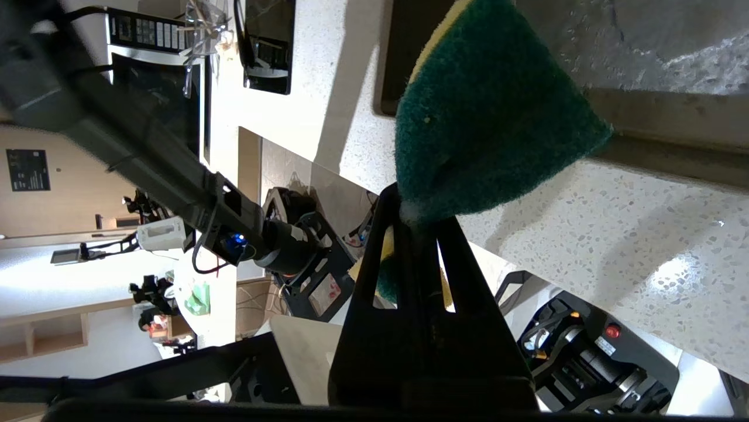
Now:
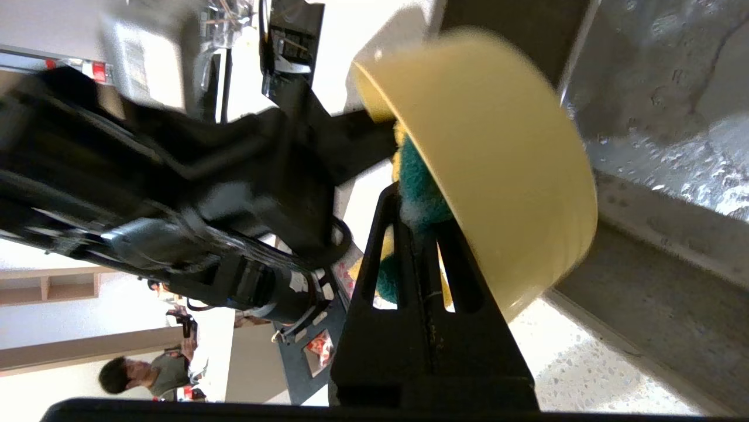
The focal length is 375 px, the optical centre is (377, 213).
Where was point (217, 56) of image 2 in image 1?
[197, 67]
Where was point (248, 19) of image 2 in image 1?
[223, 26]
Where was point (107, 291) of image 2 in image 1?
[97, 337]
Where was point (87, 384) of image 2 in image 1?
out of view
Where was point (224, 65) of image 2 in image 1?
[203, 76]
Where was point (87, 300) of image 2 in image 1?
[76, 349]
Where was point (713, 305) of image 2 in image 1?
[637, 146]
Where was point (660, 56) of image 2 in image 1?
out of view
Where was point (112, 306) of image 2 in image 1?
[103, 352]
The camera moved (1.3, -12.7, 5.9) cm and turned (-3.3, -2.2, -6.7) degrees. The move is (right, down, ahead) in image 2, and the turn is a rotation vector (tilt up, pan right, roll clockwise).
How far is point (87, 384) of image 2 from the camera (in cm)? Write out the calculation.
Same point in image 1: out of view, so can't triangulate
Depth by eye ~ 291.9 cm
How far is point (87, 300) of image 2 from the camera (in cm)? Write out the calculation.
Same point in image 1: (76, 349)
Lens distortion: small
With the camera's turn undone = (76, 349) rotated by (3.3, 2.2, 6.7) degrees = (92, 288)
Disparity in y = 288 - 300 = -12 px
Pixels from centre = 288 - 213 = 75 px
Depth = (focal length * move down - pixels from centre * move ahead) / disparity = (375 * (-12.7) - 75 * 5.9) / (-12) = (-4762.5 - 442.5) / (-12) = -5205 / (-12) = 433.8 cm
